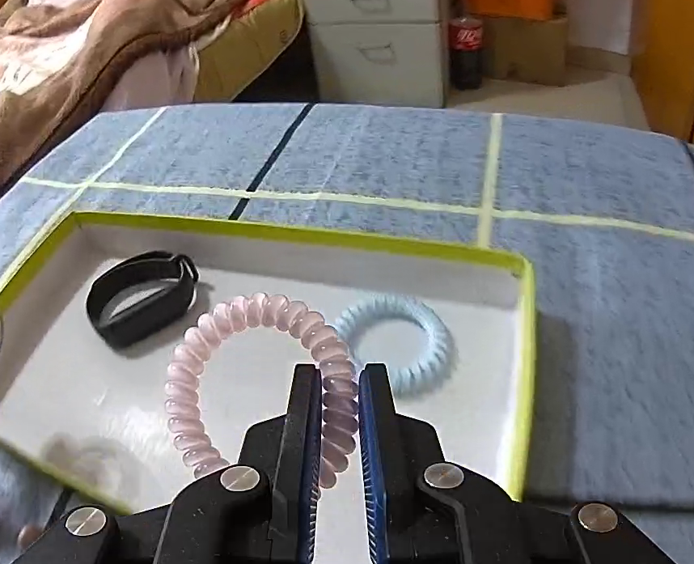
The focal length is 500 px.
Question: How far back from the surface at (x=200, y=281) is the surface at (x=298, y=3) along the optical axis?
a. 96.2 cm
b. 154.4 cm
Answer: a. 96.2 cm

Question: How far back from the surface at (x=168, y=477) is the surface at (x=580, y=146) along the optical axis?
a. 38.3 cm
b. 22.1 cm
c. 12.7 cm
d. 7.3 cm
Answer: c. 12.7 cm

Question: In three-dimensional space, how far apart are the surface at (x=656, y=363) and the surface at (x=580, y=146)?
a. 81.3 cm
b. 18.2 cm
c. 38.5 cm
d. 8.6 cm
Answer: b. 18.2 cm

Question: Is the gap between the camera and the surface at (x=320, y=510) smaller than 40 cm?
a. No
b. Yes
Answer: b. Yes

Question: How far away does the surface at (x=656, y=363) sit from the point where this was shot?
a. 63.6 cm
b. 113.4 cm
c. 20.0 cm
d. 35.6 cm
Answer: c. 20.0 cm

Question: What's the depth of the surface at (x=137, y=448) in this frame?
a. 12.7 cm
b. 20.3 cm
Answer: b. 20.3 cm

